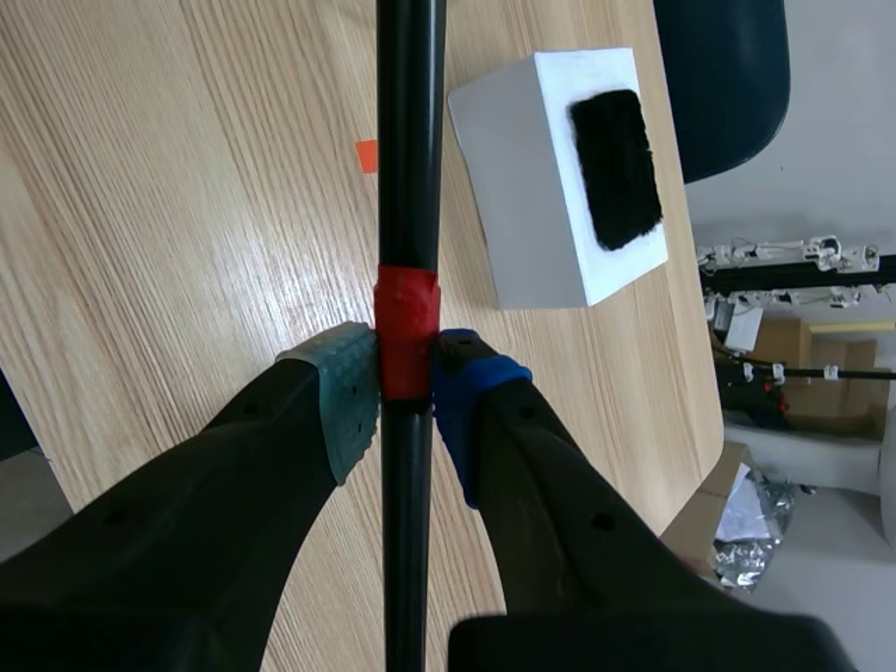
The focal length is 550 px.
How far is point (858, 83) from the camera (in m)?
1.25
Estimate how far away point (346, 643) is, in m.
0.33
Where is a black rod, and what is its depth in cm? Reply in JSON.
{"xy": [409, 140], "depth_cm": 10.6}
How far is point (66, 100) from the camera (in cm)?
23.1
